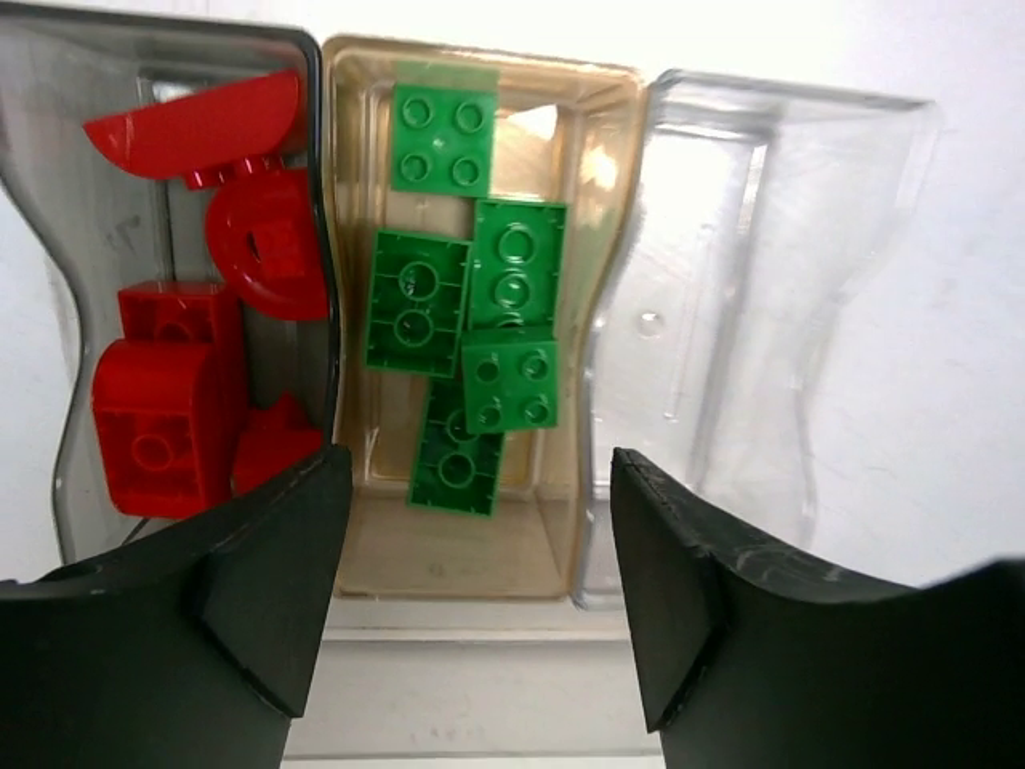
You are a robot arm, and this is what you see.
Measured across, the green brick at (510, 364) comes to thirty-one millimetres.
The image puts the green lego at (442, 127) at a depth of one hundred ninety-two millimetres.
